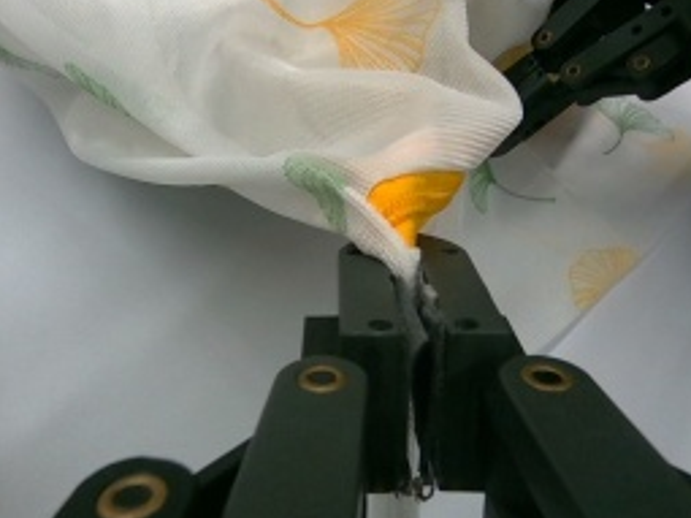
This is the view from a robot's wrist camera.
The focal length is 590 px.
distance from camera to the pillowcase @ <318, 93> - 13.1 cm.
the point at <483, 456> distance from the pillowcase @ <318, 93> - 8.6 cm.
measured depth of the point at <277, 337> - 21.6 cm.
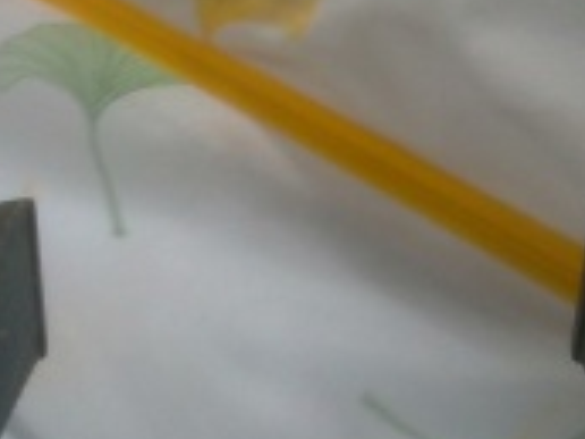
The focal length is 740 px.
distance from camera to the point at <440, 246> - 16.8 cm.
the point at <198, 144> distance from the point at <83, 219> - 3.3 cm.
measured depth of the point at <202, 399> - 14.8 cm.
